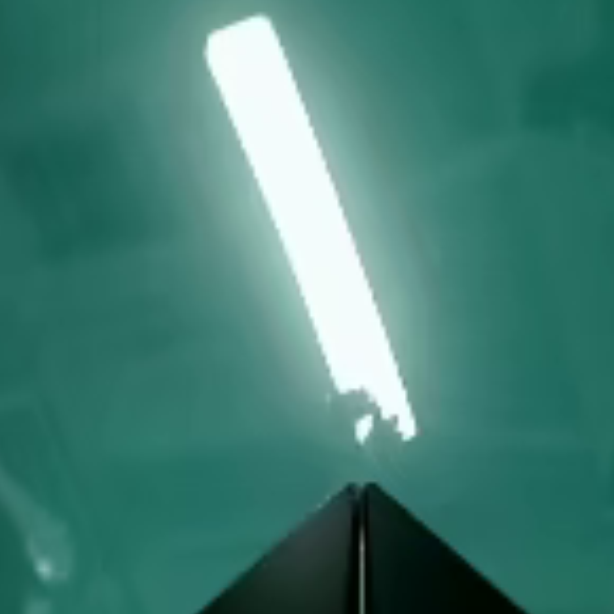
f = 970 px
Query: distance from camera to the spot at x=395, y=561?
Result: Roughly 0.155 metres.
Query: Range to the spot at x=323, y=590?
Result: Roughly 0.146 metres.
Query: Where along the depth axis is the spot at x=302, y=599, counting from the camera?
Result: Roughly 0.141 metres.
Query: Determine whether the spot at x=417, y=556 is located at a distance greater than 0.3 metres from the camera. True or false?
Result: False.
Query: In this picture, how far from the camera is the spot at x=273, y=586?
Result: Roughly 0.146 metres.
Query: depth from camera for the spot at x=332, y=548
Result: Roughly 0.162 metres.
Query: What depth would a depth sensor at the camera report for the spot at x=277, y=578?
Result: Roughly 0.149 metres.
